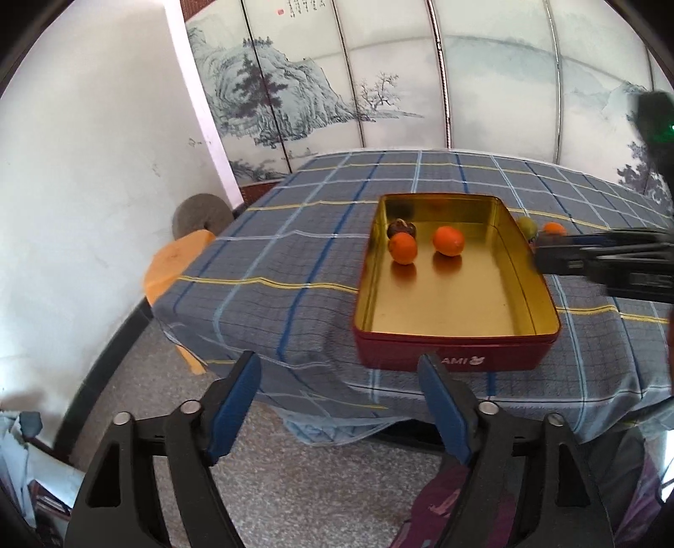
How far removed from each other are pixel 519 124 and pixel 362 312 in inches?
41.64

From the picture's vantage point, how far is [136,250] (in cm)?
114.6

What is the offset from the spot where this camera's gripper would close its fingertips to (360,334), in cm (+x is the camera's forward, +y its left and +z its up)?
(5.7, -1.7, -0.2)

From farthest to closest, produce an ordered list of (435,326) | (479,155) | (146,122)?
(146,122) > (479,155) > (435,326)

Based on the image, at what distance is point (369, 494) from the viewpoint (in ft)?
1.831

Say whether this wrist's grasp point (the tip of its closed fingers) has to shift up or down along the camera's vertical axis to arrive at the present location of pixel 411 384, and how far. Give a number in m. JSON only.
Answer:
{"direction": "down", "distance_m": 0.049}

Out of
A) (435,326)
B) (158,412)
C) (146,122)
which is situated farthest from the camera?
(146,122)

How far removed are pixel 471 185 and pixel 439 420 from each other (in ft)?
1.597

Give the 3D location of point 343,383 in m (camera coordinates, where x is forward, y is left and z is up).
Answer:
(0.223, -0.005, -0.090)

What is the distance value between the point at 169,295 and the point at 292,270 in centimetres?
21.7

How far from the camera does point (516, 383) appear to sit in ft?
0.556

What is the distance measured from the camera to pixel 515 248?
9.81 inches

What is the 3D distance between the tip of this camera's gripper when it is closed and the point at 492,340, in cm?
11.3

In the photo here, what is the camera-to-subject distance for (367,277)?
256mm

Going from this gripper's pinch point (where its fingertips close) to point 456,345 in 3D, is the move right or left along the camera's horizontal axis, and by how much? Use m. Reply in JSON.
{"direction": "right", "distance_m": 0.085}

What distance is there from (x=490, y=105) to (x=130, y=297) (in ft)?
6.573

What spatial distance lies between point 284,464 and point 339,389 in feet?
2.133

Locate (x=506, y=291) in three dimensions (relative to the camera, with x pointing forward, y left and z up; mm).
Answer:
(240, -184, -8)

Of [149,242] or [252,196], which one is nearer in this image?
[149,242]

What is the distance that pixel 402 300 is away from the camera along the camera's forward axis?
0.864 ft

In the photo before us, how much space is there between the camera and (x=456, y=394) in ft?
0.252

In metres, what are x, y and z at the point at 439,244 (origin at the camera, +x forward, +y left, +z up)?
(0.285, -0.119, 0.047)

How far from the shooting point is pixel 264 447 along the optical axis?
711 mm

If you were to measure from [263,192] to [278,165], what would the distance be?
0.266 metres

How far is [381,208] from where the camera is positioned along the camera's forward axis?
33.3 cm

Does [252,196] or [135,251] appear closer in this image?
[135,251]
